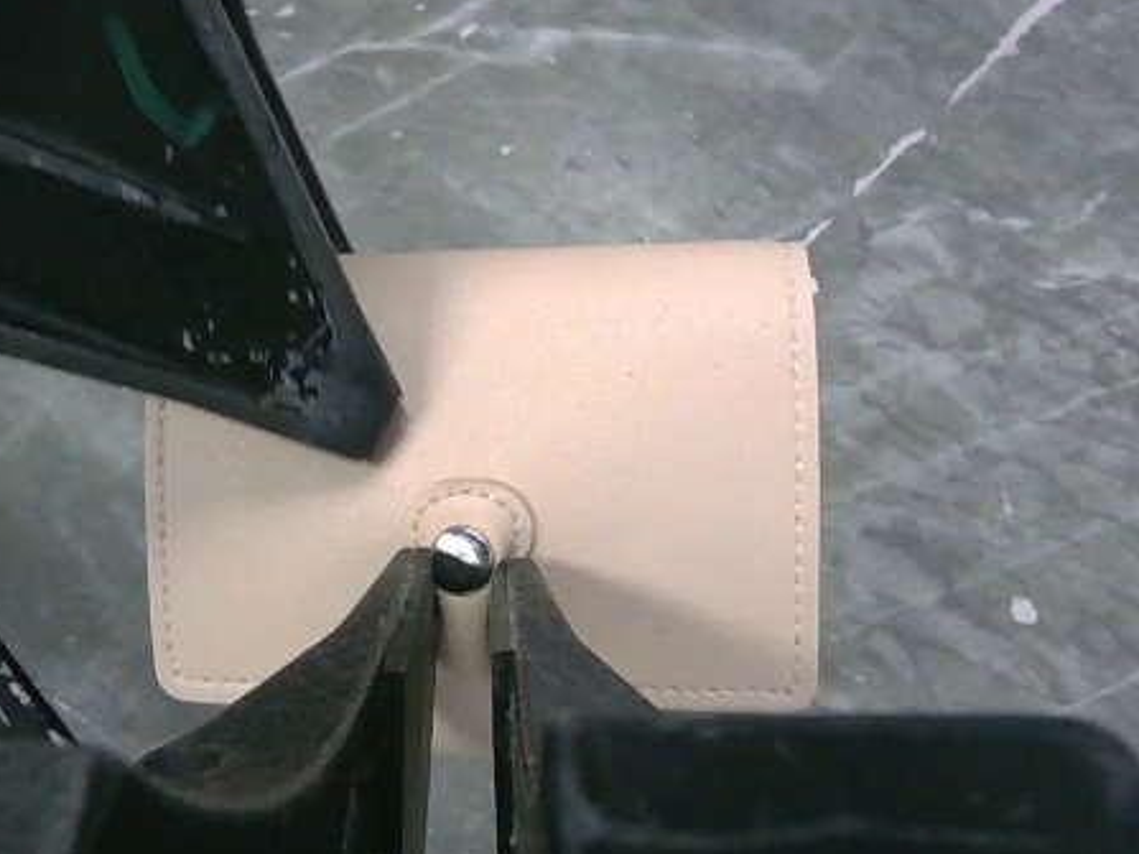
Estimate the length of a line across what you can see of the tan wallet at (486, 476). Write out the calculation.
Physical size: about 10.3 cm
Endpoints: (149, 476), (816, 476)
Size in pixels = 816 - 149 = 667 px
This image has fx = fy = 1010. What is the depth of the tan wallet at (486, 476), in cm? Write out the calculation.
Distance from the camera = focal length * physical size / size in pixels = 1010 * 10.3 / 667 = 15.6 cm
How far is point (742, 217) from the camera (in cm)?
31.2
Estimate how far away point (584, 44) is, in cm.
33.5
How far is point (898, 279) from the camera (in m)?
0.30
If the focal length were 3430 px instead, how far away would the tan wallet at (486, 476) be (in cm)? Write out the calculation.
Distance from the camera = focal length * physical size / size in pixels = 3430 * 10.3 / 667 = 53.0 cm
